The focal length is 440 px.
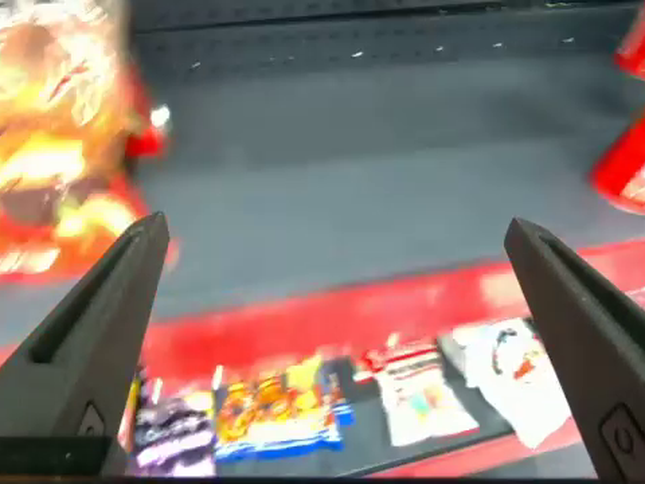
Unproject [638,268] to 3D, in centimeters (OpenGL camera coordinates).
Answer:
(21.1, -1.8, -30.3)

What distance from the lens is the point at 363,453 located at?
543mm

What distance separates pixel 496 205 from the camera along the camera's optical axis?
0.315 m

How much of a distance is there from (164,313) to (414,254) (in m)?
0.148

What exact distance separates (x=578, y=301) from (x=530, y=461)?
1.981 ft

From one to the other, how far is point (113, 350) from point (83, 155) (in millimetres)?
195

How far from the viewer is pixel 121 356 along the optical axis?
93mm

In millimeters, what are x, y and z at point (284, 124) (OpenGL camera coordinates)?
(-32, 100, -378)

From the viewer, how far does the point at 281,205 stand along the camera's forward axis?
0.302 metres

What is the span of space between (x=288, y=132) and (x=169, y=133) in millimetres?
96

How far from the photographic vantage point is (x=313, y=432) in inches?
20.80

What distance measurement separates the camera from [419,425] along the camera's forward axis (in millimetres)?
565

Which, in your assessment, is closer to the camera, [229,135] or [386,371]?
[229,135]

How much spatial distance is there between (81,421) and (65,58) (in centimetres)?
25.5

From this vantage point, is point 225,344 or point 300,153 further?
point 300,153

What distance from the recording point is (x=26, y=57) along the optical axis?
24.8 cm

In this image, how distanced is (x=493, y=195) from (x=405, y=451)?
0.369 metres

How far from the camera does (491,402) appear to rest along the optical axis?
60.1 cm

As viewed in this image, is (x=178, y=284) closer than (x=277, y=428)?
Yes

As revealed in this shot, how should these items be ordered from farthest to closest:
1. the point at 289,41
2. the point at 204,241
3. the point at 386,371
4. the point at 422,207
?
the point at 386,371 → the point at 289,41 → the point at 422,207 → the point at 204,241

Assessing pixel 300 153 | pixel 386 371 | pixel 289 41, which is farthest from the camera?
pixel 386 371

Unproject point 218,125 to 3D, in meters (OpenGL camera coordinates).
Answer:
(-0.087, 0.097, -0.371)

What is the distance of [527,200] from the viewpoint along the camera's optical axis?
320mm
